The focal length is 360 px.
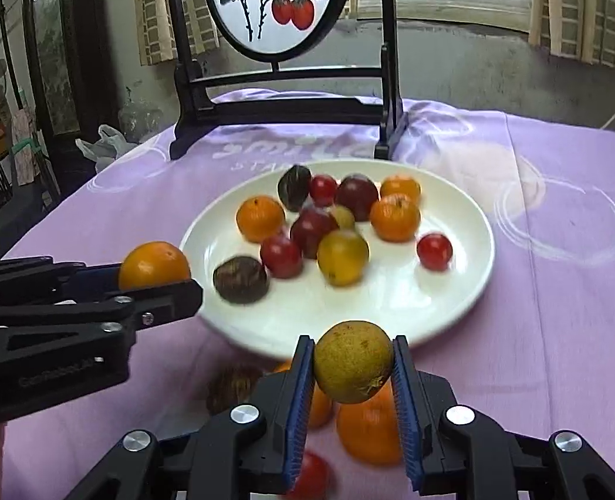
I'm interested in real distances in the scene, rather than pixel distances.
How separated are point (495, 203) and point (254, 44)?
41.1cm

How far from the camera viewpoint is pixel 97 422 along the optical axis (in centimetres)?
21.1

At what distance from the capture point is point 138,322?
0.135 meters

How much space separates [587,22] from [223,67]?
117.1cm

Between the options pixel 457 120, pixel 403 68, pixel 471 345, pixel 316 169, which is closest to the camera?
pixel 471 345

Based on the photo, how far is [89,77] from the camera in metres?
1.247

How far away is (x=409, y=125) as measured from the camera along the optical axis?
0.511m

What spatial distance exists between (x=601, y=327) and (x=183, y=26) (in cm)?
67.3

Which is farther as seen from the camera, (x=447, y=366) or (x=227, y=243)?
(x=227, y=243)

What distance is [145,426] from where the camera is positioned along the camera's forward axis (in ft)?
0.681

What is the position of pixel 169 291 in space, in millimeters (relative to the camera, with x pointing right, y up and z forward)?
(-63, -18, 154)

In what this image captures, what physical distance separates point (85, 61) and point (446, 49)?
143.2cm

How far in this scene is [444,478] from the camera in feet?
0.197

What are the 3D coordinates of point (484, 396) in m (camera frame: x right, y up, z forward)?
(0.107, -0.091, 0.190)

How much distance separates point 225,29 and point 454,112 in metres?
0.396

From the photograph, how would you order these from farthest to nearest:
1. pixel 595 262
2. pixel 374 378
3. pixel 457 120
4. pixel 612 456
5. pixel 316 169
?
pixel 457 120 > pixel 316 169 > pixel 595 262 > pixel 612 456 > pixel 374 378

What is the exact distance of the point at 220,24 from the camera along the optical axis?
1.648 feet

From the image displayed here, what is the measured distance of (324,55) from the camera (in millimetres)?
1043

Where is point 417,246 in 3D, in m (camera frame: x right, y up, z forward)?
(0.086, 0.003, 0.274)

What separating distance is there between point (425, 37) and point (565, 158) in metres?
0.722

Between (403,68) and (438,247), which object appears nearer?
(438,247)

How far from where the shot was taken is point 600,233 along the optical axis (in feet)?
0.872

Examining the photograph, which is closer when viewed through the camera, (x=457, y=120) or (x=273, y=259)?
(x=273, y=259)
